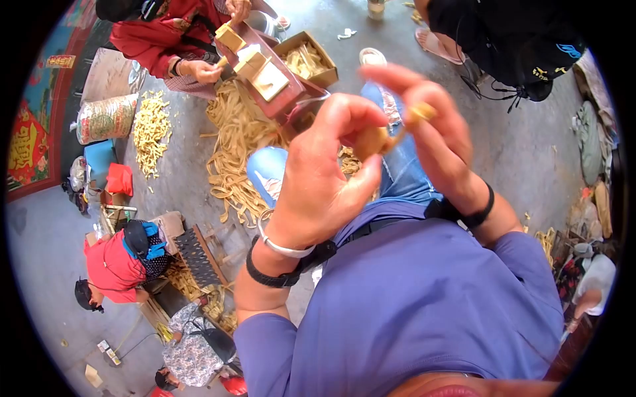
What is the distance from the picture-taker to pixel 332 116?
0.407ft

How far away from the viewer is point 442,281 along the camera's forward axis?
0.172m

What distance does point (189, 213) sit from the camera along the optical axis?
1.231m

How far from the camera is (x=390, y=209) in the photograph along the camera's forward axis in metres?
0.391

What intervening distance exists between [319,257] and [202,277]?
3.135 feet

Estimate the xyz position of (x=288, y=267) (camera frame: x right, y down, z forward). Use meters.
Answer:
(-0.029, 0.078, 0.209)

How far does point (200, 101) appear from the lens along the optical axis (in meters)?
1.001

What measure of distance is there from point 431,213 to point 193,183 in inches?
52.68

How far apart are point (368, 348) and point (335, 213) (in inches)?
5.54

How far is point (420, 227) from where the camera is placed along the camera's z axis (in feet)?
0.831

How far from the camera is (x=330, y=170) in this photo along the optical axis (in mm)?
133

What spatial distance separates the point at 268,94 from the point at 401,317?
0.511 metres

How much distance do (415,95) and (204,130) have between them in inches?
48.86

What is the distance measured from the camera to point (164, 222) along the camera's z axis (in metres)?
1.017

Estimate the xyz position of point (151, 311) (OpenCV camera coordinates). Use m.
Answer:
(-1.586, 1.131, 1.226)

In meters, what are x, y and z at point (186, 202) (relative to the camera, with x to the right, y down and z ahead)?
(-0.899, 0.052, 1.218)

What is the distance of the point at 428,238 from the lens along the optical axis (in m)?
0.219
